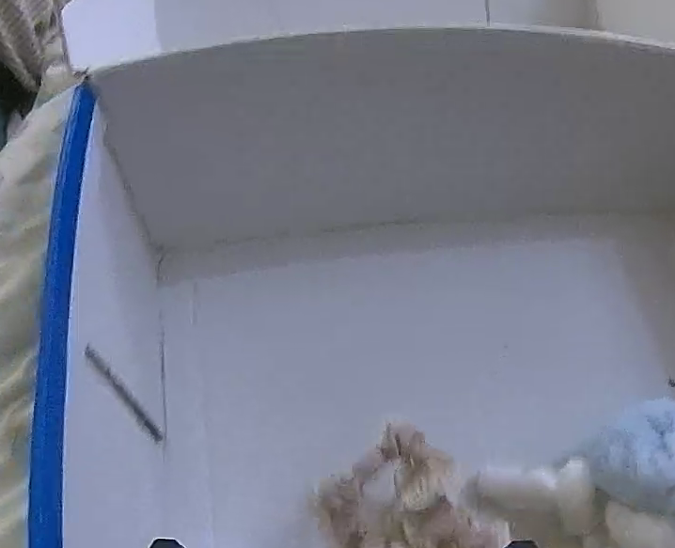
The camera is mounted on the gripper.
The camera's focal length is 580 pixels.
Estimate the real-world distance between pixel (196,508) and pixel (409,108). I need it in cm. 20.0
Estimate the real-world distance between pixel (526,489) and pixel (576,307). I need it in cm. 10.7
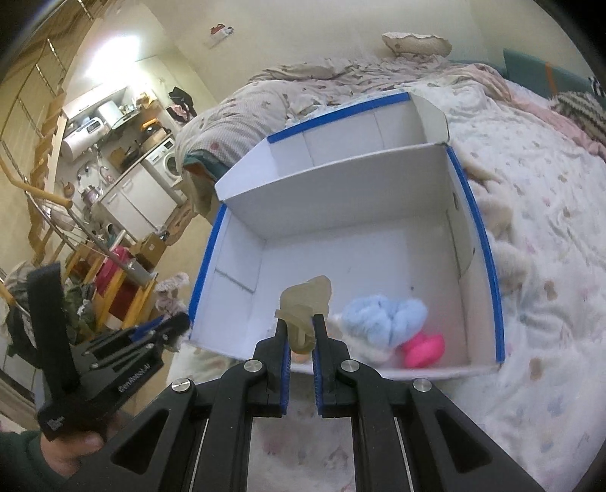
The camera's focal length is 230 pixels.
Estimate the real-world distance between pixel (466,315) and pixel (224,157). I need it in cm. 65.4
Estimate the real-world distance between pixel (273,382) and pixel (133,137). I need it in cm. 361.1
